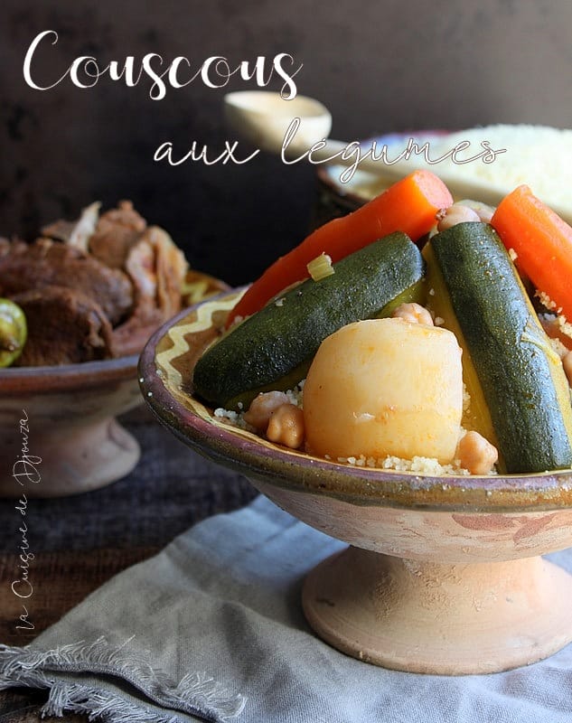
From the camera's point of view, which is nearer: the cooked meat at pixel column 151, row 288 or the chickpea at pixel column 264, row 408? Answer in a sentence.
When the cooked meat at pixel column 151, row 288 and the chickpea at pixel column 264, row 408 are compared by distance to the camera, the closer is the chickpea.
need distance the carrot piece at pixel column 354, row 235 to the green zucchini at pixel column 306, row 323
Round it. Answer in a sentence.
From the carrot piece at pixel column 354, row 235 to the green zucchini at pixel column 306, row 323 it is 2 inches.
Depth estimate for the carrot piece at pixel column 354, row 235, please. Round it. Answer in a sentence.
The carrot piece at pixel column 354, row 235 appears at a camera distance of 20 inches.
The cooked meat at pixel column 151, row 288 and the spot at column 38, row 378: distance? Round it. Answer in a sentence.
The Euclidean distance from the cooked meat at pixel column 151, row 288 to the spot at column 38, row 378 measures 4 inches.
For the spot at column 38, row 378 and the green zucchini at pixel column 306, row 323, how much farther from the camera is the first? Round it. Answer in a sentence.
Seen from the camera, the spot at column 38, row 378 lies further off than the green zucchini at pixel column 306, row 323 by about 5 inches.
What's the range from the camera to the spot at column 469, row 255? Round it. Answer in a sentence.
The distance between the lens and the spot at column 469, row 255 is 19 inches.
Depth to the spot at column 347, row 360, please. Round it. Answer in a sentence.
The distance from the camera to the spot at column 347, row 360 is 18 inches.
